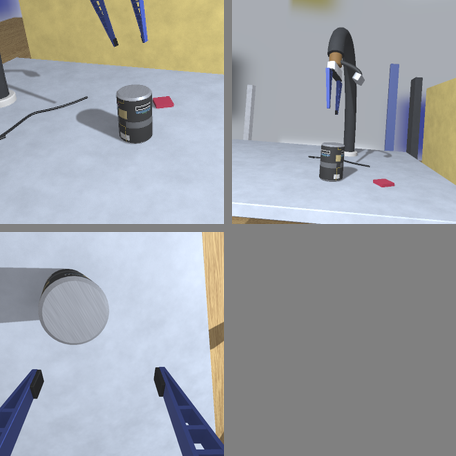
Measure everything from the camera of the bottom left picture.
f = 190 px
The depth of the can is 19.7 cm.
The left-right offset of the can with respect to the end effector is 2.9 cm to the left.
In end-effector coordinates, the vertical delta from the gripper's pointing axis to the can is 0.4 cm up.
